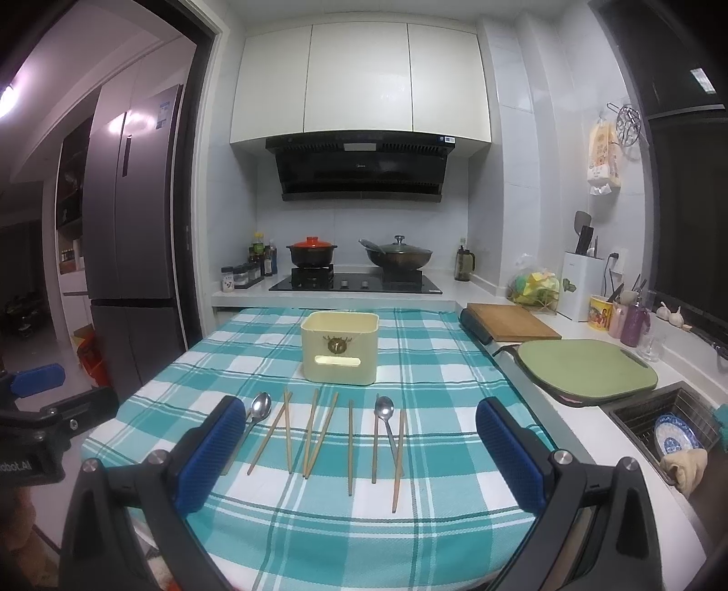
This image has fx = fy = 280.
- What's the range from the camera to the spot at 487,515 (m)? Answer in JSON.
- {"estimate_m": 0.259}
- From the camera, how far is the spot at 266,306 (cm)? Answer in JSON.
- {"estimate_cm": 109.8}
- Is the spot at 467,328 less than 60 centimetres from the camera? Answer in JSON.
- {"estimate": false}
